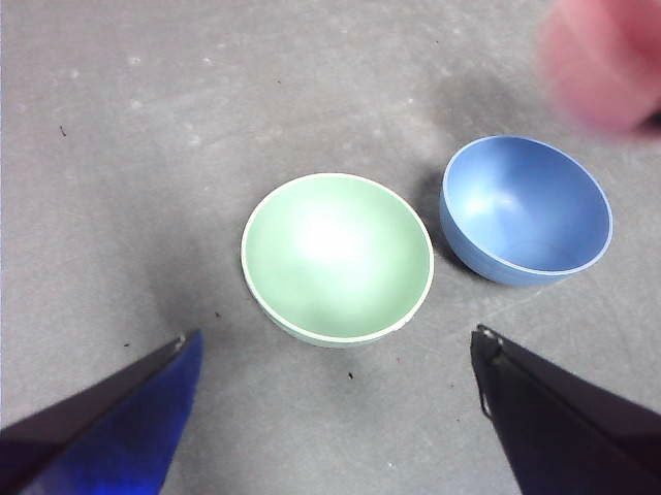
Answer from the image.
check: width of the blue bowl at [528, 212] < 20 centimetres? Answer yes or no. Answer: Yes.
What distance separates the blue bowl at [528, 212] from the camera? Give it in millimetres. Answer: 470 millimetres.
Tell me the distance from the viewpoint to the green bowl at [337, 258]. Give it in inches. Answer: 17.1 inches.
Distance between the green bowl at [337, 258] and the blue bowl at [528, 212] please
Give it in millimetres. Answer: 199 millimetres.
